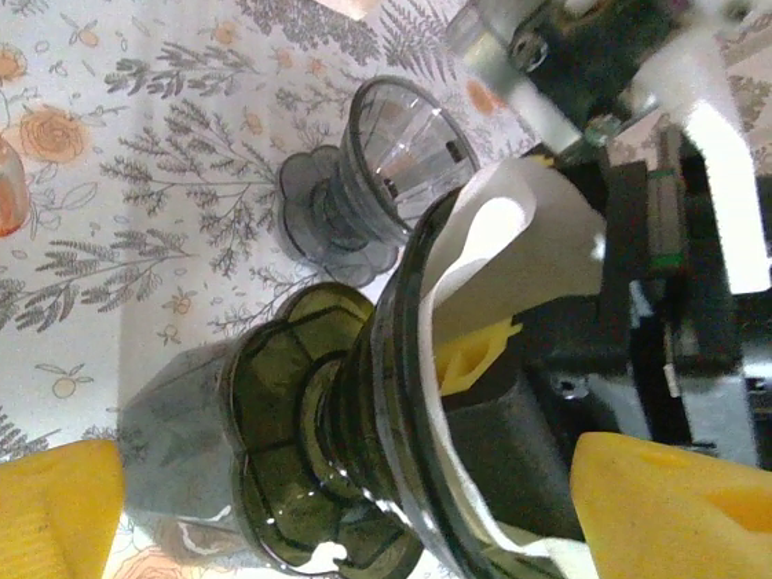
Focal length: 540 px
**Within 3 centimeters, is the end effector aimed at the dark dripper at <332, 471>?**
No

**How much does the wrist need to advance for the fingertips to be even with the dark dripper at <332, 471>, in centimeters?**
4.9

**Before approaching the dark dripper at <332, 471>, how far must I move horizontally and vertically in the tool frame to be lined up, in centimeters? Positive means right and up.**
[-0.3, -5.5]

